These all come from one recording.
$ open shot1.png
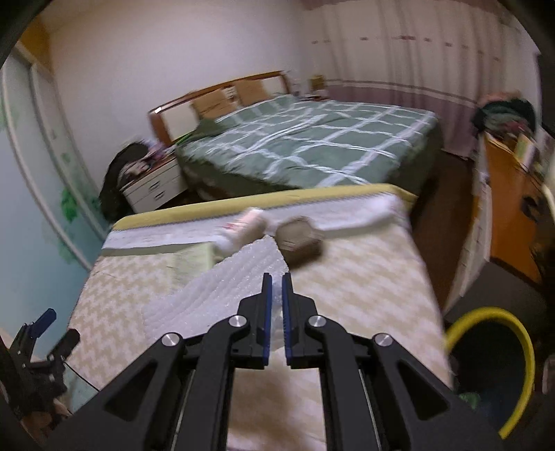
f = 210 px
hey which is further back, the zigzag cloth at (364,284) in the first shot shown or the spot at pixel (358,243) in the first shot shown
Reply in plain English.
the spot at pixel (358,243) in the first shot shown
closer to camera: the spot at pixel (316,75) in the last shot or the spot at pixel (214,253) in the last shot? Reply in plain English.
Closer: the spot at pixel (214,253) in the last shot
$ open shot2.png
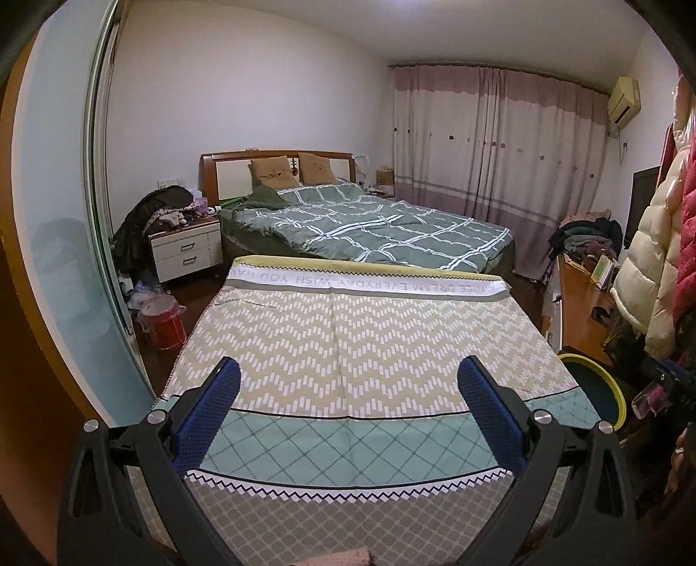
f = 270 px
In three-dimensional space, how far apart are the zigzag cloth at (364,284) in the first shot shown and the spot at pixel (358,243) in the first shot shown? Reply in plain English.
Somewhere around 7.1 centimetres.
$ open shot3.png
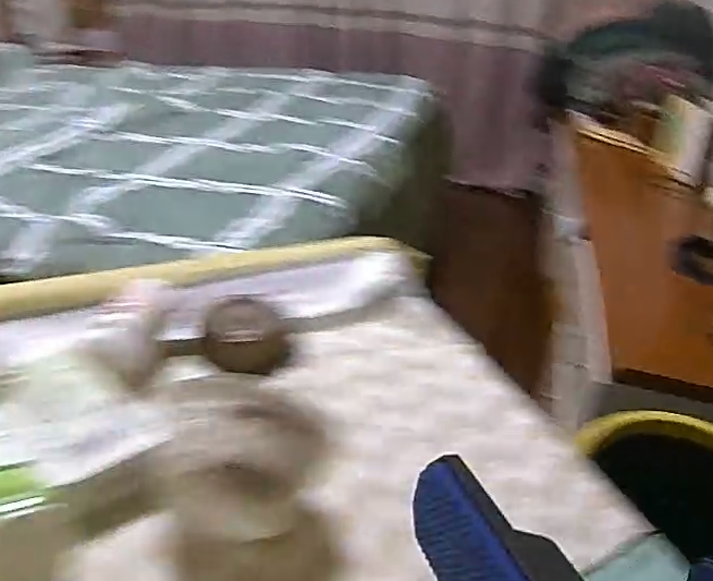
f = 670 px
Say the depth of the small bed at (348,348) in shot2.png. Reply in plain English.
Roughly 37.6 centimetres.
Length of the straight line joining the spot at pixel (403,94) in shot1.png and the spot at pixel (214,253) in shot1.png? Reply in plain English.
I'd say 300.3 centimetres.
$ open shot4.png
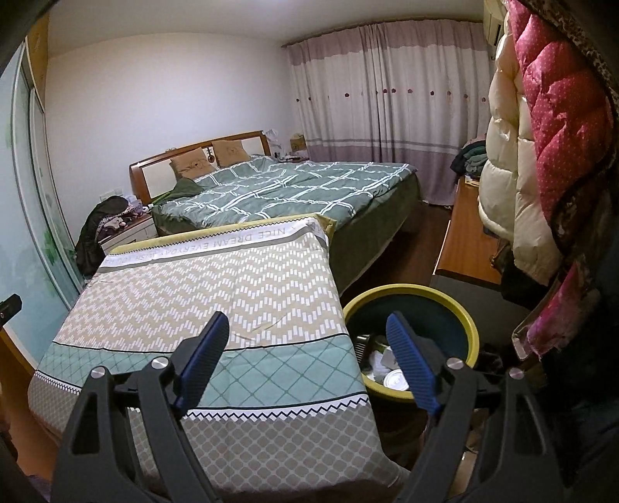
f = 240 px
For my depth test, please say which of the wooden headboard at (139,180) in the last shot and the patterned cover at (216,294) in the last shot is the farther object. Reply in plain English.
It would be the wooden headboard.
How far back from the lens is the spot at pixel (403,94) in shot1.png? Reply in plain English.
I'd say 198.8 centimetres.
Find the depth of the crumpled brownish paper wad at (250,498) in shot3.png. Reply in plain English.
The depth is 29.2 centimetres.
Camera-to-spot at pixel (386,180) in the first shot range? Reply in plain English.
74.5 centimetres or so.
